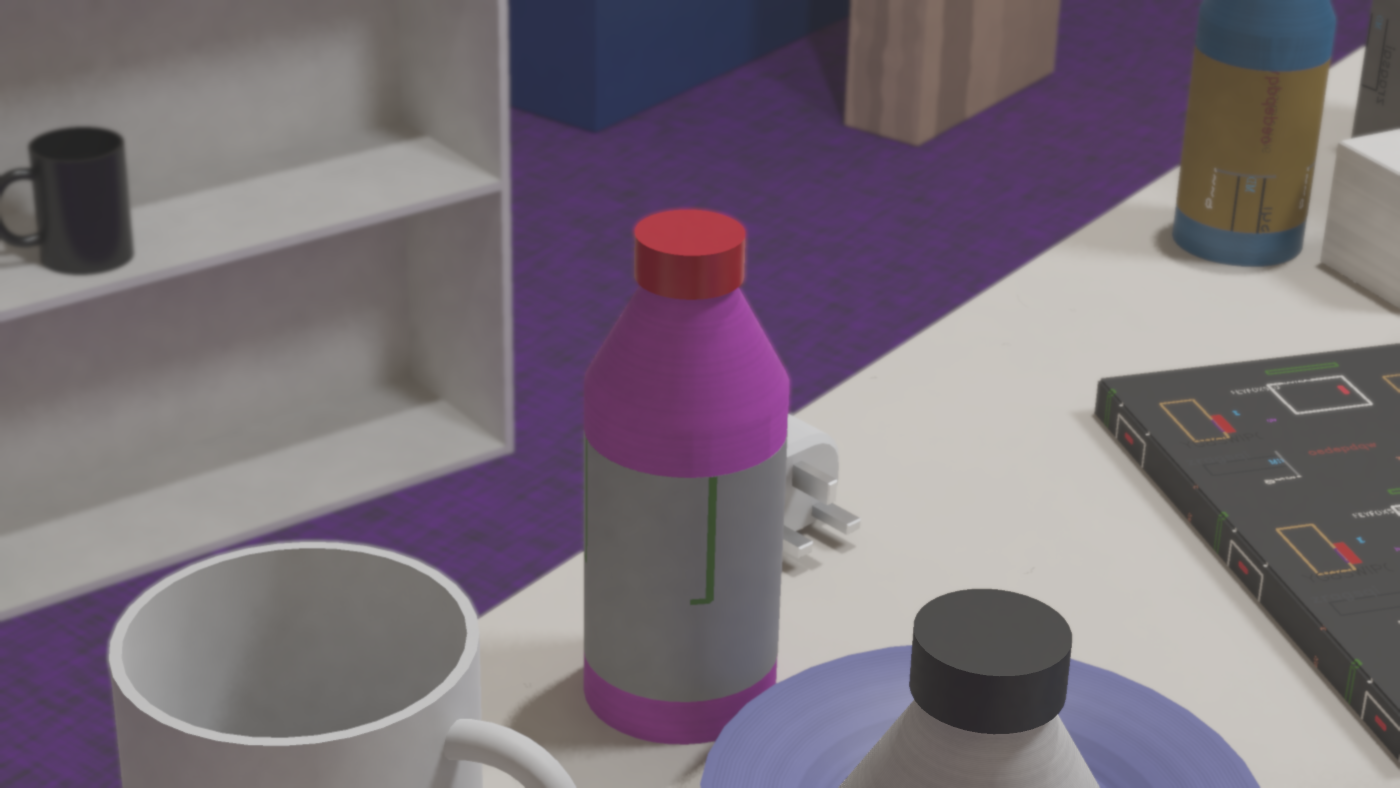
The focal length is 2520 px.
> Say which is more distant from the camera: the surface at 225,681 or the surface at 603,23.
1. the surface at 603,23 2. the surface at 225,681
1. the surface at 603,23
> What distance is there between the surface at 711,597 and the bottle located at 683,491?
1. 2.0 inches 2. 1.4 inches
2. 1.4 inches
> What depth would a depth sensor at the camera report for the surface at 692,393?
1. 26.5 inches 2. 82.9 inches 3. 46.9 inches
1. 26.5 inches
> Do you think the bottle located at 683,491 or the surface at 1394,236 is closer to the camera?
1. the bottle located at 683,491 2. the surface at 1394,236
1. the bottle located at 683,491
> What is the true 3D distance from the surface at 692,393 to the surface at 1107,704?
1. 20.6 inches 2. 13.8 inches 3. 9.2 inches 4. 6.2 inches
4. 6.2 inches
